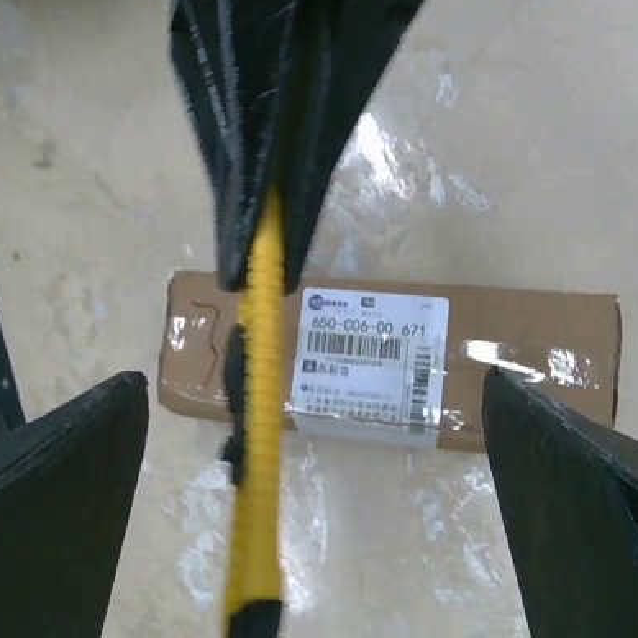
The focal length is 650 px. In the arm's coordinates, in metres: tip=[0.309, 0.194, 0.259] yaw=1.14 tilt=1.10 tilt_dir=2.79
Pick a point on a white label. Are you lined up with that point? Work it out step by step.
White label: at (374, 356)
Spot straight below the gripper: (366, 419)
Error right in the picture: about 0.005 m
Error up in the picture: about 0.031 m
Picture right, in the arm's axes = (cos(yaw), sin(yaw)) = (cos(1.14), sin(1.14)) = (0.418, 0.909)
Picture up, in the arm's axes = (-sin(yaw), cos(yaw)) = (-0.909, 0.418)
Move = error right * picture right + error up * picture up = 0.005 * (0.418, 0.909) + 0.031 * (-0.909, 0.418) = (-0.026, 0.018) m
Goal = tip + move = (0.309, 0.194) + (-0.026, 0.018) = (0.283, 0.212) m
Length of the move = sqrt((-0.026)^2 + 0.018^2) = 0.032 m
Lined up (within 0.02 m)? 0.032 >= 0.02, so no
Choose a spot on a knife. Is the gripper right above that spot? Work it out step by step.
Knife: at (251, 461)
Spot straight below the gripper: (366, 419)
Error right in the picture: about -0.015 m
Error up in the picture: about -0.018 m
Picture right, in the arm's axes = (cos(yaw), sin(yaw)) = (cos(1.14), sin(1.14)) = (0.418, 0.909)
Picture up, in the arm's axes = (-sin(yaw), cos(yaw)) = (-0.909, 0.418)
Move = error right * picture right + error up * picture up = -0.015 * (0.418, 0.909) + (-0.018) * (-0.909, 0.418) = (0.010, -0.021) m
Goal = tip + move = (0.309, 0.194) + (0.010, -0.021) = (0.319, 0.173) m
Length of the move = sqrt(0.010^2 + (-0.021)^2) = 0.023 m
Lined up (within 0.02 m)? 0.023 >= 0.02, so no
